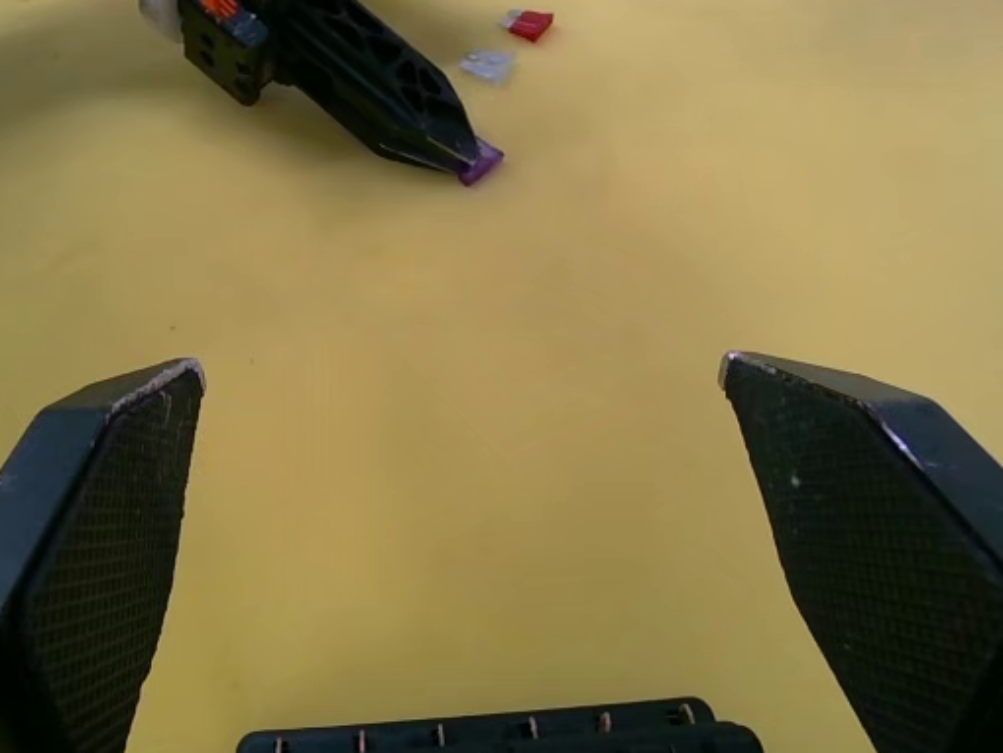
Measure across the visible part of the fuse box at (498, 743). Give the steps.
True span ≈ 8.8 cm
Opposite edges: (238, 743), (760, 743)
Span in the image = 760 - 238 = 522 px
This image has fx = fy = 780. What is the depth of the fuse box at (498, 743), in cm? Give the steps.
Distance = focal length * true span / span in the image = 780 * 8.8 / 522 = 13.1 cm
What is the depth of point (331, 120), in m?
0.267
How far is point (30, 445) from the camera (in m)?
0.069
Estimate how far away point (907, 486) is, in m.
0.067
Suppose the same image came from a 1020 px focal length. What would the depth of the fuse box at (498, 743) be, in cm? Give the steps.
Distance = focal length * true span / span in the image = 1020 * 8.8 / 522 = 17.2 cm
